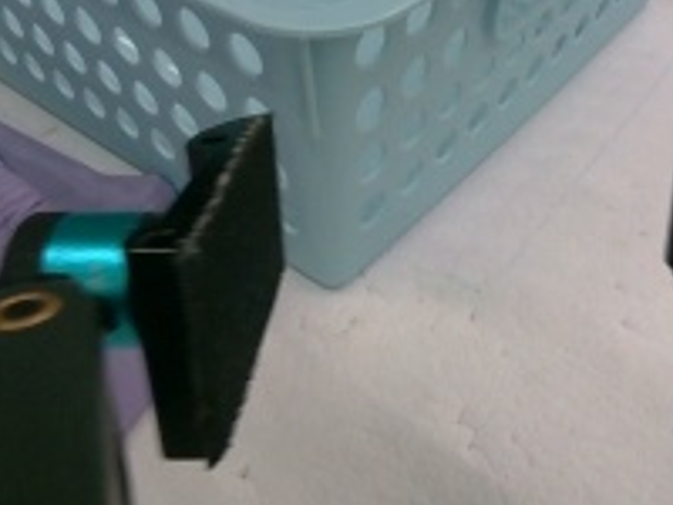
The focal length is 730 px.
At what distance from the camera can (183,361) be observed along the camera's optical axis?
0.080 meters

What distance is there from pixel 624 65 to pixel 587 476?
158 millimetres

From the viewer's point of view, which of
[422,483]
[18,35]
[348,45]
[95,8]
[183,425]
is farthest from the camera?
[18,35]

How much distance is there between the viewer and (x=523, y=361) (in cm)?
16.9

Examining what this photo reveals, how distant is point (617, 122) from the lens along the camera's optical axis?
0.227 m

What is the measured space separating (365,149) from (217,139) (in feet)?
0.214

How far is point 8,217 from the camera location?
0.585 feet

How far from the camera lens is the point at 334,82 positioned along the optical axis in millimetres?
137

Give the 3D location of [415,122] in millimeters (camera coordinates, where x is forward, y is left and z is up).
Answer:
(171, -19, 31)

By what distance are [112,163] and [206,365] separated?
0.165 metres

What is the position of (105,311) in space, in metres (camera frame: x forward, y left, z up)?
(0.084, 0.025, -0.006)

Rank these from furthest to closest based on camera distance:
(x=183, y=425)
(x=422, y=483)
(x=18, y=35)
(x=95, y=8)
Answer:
(x=18, y=35), (x=95, y=8), (x=422, y=483), (x=183, y=425)

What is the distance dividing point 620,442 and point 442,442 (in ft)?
0.126

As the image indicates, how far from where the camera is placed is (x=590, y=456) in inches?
5.99

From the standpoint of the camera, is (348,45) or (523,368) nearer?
(348,45)

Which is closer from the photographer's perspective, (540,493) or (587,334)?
(540,493)

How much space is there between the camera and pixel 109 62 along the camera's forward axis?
0.190 m

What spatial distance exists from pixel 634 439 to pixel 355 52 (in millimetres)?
100

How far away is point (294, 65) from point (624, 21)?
0.178 m

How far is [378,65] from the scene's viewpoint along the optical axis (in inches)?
5.67

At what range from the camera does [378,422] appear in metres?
0.163

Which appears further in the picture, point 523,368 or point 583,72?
point 583,72

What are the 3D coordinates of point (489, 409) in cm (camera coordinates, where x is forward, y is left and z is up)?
(16.2, -3.4, -3.5)
